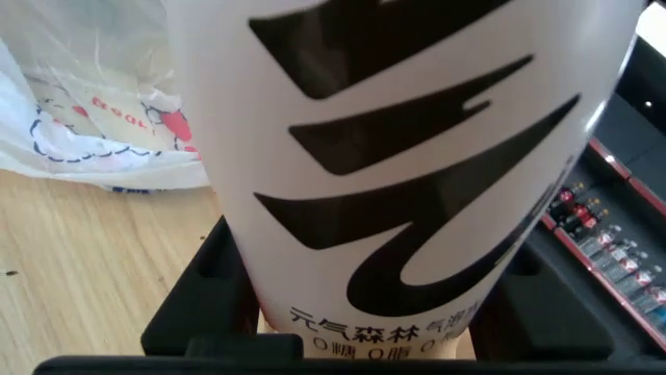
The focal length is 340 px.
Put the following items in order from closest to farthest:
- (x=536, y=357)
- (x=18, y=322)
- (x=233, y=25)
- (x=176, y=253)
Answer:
(x=233, y=25), (x=536, y=357), (x=18, y=322), (x=176, y=253)

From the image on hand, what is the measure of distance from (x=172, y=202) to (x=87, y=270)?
0.352 ft

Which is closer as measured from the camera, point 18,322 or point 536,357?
point 536,357

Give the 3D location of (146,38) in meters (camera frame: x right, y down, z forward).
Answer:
(-0.217, -0.176, 0.396)

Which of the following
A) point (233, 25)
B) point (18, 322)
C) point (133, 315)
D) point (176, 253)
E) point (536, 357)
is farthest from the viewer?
point (176, 253)

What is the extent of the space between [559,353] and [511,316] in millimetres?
10

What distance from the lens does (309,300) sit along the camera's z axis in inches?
2.76

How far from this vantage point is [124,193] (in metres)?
0.27

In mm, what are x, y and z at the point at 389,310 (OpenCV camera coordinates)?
(12, 25, 69)

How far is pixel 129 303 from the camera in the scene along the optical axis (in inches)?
8.47

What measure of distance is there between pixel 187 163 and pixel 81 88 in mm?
150

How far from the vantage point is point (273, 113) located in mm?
46

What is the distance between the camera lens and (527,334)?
0.07 meters

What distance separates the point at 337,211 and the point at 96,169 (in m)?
0.24

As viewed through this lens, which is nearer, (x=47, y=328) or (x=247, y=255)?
(x=247, y=255)

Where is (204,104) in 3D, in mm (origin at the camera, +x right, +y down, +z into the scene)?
(-19, -13, 51)

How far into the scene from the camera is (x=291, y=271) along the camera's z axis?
0.07 metres

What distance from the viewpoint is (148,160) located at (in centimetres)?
25.1

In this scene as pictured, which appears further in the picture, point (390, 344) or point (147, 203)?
point (147, 203)

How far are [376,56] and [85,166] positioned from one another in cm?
25.2

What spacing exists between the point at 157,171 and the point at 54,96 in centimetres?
12.4

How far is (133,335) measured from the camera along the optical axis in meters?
0.20

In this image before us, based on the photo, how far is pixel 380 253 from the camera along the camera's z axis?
0.194ft
